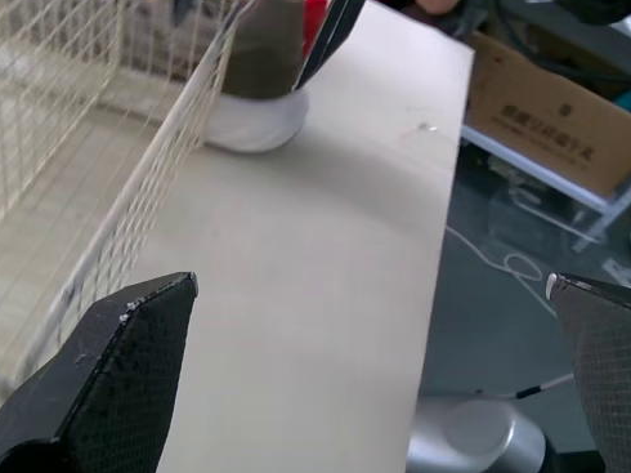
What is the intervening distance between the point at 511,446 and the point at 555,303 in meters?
0.360

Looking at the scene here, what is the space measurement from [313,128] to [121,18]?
16.6 centimetres

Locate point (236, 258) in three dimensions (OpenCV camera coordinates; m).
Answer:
(-0.047, 0.013, 0.307)

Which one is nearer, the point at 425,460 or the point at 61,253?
the point at 61,253

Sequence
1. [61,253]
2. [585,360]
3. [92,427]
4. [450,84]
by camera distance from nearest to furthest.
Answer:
1. [92,427]
2. [585,360]
3. [61,253]
4. [450,84]

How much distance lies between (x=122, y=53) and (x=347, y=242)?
19.6 centimetres

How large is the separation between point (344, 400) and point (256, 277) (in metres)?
0.087

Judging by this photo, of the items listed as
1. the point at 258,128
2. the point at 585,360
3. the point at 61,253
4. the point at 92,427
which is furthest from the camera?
the point at 258,128

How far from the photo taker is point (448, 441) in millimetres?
424

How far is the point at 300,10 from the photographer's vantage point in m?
0.335

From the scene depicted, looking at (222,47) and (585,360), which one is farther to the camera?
(222,47)

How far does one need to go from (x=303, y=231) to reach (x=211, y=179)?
0.070m

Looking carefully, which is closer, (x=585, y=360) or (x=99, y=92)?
(x=585, y=360)

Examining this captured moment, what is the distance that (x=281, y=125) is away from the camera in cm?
38.2

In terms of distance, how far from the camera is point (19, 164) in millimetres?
296

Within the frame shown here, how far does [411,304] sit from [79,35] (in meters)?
0.264

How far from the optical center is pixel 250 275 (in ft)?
0.988

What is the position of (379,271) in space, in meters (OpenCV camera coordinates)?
(0.043, 0.023, 0.341)

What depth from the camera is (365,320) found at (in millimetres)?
307

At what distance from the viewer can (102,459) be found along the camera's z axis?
6.2 centimetres

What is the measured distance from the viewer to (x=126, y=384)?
6.9 centimetres

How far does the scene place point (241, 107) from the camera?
1.164 ft

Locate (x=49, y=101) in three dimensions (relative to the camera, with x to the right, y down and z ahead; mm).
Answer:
(-168, -85, 325)
